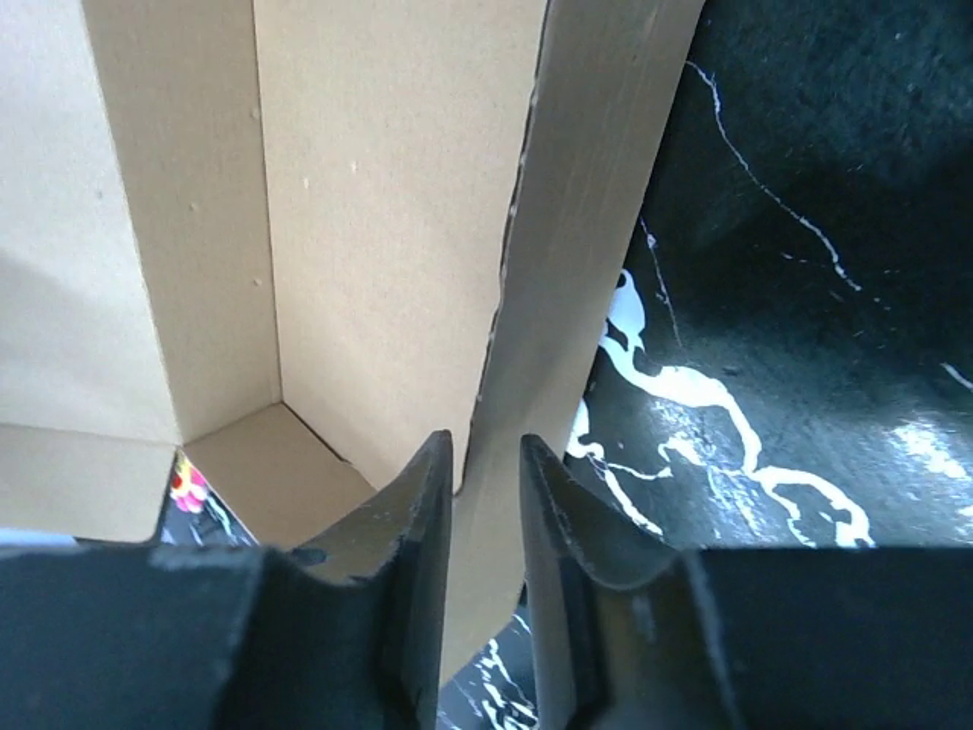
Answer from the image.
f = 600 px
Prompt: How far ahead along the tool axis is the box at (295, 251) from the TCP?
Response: 5.3 inches

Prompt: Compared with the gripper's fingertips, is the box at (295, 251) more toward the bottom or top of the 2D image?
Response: Top

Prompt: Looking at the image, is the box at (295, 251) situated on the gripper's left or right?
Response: Left

